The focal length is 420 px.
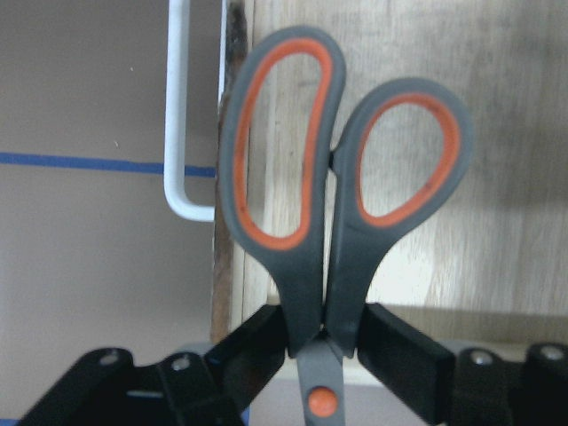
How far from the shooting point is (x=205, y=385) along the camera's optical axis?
0.294ft

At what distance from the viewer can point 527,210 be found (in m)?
0.258

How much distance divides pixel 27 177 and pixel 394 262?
1.035 feet

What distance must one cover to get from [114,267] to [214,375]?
30.2cm

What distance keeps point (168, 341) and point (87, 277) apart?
9.2 cm

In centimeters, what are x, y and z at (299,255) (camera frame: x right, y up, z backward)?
(0.2, -1.3, -12.6)

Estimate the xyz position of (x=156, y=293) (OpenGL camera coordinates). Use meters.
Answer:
(-0.121, -0.073, -0.374)

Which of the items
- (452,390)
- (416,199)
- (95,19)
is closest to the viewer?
(452,390)

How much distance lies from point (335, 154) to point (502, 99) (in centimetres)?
18.0

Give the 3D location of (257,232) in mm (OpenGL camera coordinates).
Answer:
(-10, -6, -129)

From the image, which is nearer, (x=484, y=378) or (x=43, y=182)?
(x=484, y=378)

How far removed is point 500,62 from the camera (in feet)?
0.819

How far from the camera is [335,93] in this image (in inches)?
4.85

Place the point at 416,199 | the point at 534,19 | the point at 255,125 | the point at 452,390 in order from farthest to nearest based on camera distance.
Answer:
the point at 534,19, the point at 255,125, the point at 416,199, the point at 452,390

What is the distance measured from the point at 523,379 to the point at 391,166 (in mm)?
170

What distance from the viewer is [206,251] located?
374 mm

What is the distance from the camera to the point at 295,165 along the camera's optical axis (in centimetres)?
25.2

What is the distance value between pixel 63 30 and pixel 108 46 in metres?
0.039

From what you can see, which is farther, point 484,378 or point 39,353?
point 39,353

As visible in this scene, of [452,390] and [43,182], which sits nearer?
[452,390]

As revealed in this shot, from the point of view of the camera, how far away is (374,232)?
4.88 inches

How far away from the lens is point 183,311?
37.7 centimetres

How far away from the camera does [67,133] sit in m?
0.358
